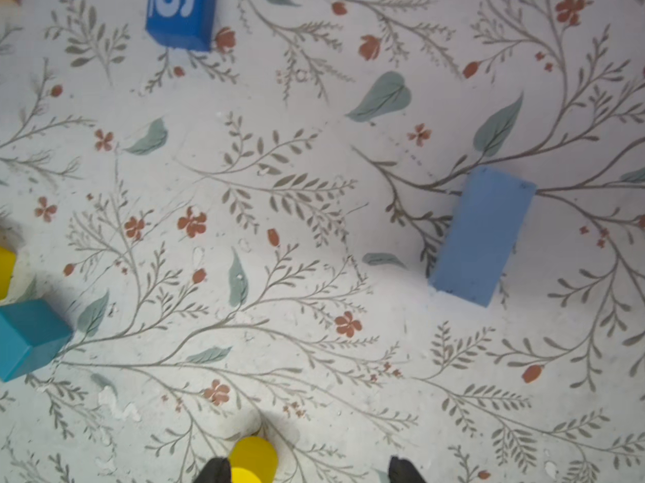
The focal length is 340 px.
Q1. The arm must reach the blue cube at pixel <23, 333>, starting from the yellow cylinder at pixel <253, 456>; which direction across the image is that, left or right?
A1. left

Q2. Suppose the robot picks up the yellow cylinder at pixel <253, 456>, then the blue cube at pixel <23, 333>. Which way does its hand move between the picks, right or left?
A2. left

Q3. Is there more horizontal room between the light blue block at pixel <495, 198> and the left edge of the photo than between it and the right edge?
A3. yes

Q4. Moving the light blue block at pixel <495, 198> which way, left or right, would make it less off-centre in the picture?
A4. left

